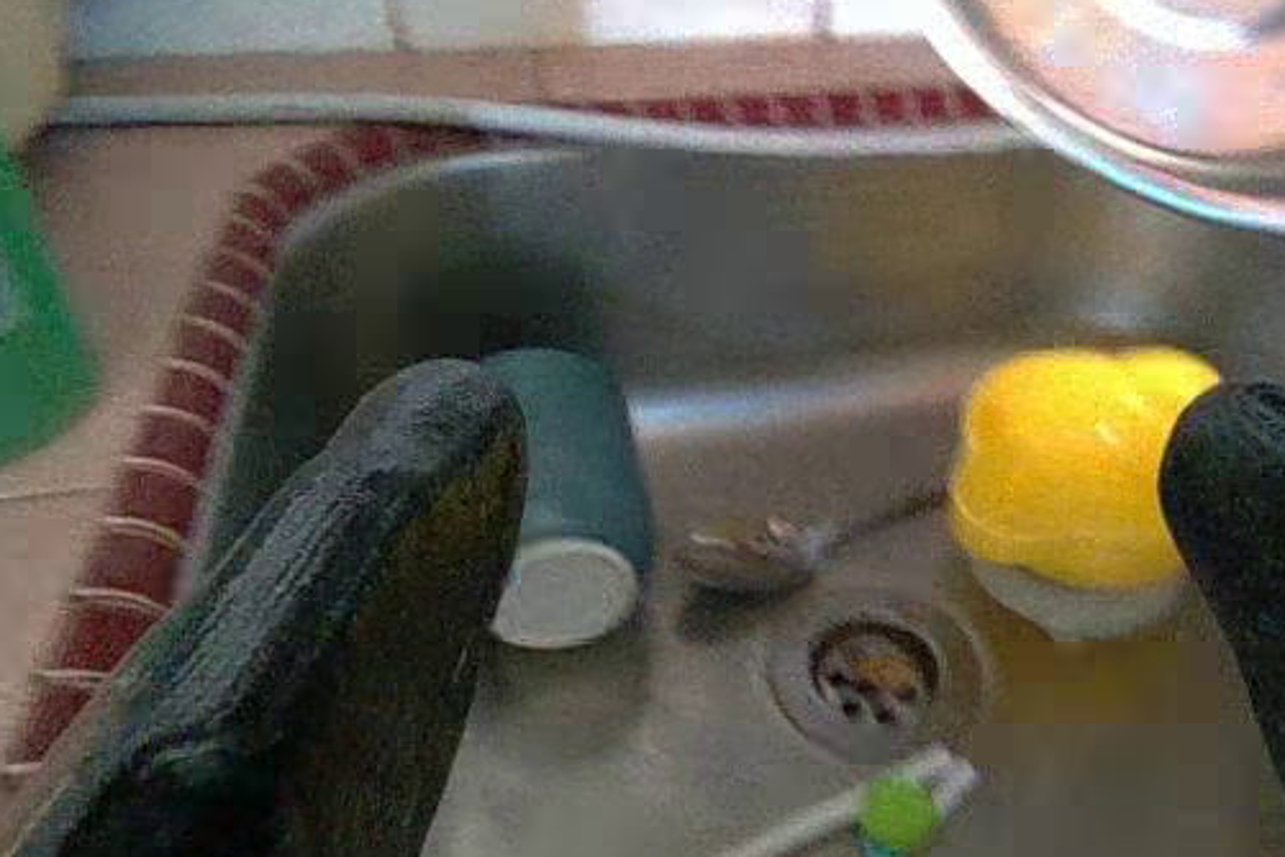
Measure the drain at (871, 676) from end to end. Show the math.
Actual size ~ 8.2 cm
Opposite edges: (770, 676), (983, 676)
Size in pixels = 983 - 770 = 213 px
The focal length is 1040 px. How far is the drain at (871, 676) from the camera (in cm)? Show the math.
Depth = focal length * actual size / size in pixels = 1040 * 8.2 / 213 = 40.0 cm
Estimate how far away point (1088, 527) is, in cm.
38.5
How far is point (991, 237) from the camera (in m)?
0.462
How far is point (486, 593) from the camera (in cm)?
9.1
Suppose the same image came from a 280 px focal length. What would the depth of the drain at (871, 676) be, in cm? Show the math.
Depth = focal length * actual size / size in pixels = 280 * 8.2 / 213 = 10.8 cm
